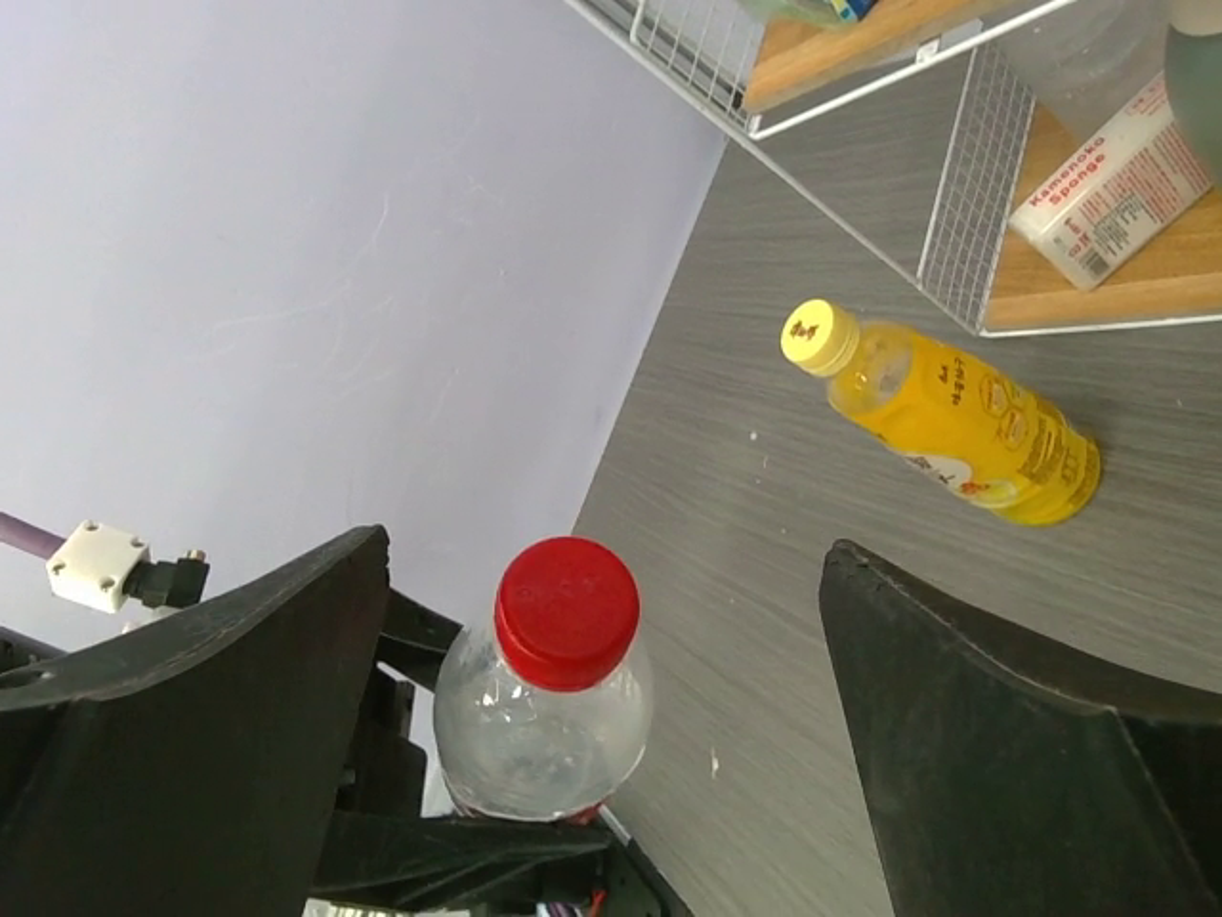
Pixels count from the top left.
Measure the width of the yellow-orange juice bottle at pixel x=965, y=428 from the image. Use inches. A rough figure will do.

2 in

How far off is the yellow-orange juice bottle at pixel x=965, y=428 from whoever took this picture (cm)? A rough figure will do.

35 cm

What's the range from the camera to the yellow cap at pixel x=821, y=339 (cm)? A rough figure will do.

31 cm

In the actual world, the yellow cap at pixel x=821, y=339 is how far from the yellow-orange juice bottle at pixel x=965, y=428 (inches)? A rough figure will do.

4 in

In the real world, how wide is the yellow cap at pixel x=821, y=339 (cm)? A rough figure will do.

3 cm

